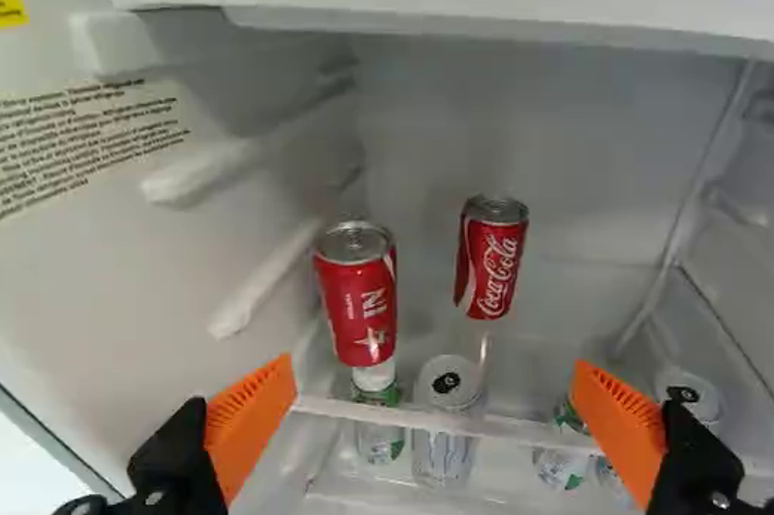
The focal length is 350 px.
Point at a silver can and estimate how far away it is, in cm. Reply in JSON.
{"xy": [441, 460], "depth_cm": 32.7}
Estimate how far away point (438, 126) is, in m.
0.384
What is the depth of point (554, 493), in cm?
38.3
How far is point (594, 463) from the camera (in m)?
0.375
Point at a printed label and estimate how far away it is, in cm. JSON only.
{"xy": [73, 147], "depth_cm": 12.0}
